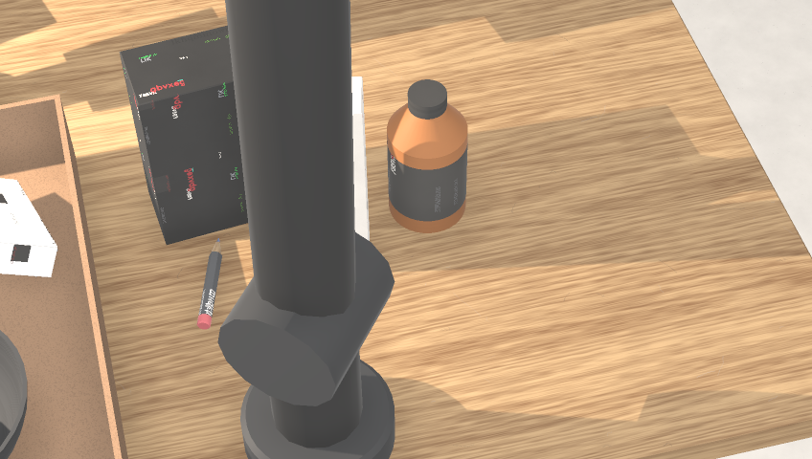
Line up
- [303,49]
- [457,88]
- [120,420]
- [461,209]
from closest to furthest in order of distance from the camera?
[303,49]
[120,420]
[461,209]
[457,88]

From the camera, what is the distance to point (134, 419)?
44.11 inches

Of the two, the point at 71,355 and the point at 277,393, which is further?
the point at 71,355

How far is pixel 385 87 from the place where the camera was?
4.404ft

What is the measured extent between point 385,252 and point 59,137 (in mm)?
289

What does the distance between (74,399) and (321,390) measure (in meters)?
0.251

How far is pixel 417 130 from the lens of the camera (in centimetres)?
116.2

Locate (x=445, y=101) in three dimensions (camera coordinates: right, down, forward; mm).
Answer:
(30, -97, 1156)

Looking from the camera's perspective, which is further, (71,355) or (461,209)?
(461,209)

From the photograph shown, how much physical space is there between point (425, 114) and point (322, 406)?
253 mm

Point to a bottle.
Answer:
(427,160)

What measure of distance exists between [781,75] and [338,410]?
1687 millimetres

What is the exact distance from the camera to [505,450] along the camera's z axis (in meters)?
1.100

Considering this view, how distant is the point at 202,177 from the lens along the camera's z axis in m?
1.184

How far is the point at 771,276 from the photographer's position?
1201 mm

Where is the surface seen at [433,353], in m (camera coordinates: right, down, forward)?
(0.021, 0.094, 1.156)

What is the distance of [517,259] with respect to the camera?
3.985 feet

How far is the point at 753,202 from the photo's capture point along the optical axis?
1251 mm
